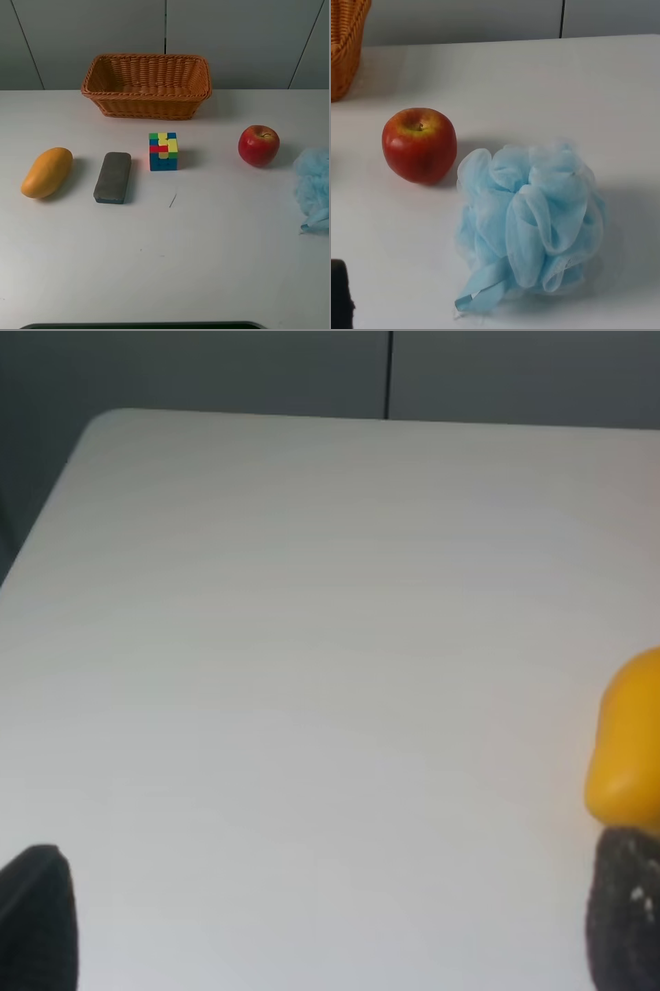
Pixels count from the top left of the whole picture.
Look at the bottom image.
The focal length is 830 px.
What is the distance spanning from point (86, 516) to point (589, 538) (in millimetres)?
336

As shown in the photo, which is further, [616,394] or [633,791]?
[616,394]

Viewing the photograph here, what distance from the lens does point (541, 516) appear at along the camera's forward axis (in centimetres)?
57.6

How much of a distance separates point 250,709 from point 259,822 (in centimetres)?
7.2

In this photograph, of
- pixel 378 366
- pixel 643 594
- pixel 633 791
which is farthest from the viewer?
pixel 378 366

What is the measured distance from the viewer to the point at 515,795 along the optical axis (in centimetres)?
41.9

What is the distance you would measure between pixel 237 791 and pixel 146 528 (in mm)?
223

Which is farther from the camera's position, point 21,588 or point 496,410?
point 496,410

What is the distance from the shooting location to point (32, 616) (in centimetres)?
49.5

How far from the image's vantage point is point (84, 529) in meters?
0.553

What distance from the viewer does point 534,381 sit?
0.732 meters

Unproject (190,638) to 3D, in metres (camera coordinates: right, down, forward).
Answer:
(-0.082, -0.013, 0.486)

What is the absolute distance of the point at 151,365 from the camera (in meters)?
0.743

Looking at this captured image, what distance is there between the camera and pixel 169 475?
1.954 feet

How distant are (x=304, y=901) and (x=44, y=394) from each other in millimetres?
591

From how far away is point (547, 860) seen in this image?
39.5 cm

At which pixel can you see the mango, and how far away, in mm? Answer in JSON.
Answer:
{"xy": [654, 740], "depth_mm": 384}

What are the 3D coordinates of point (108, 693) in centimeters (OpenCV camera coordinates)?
(-12.2, 1.8, 45.5)
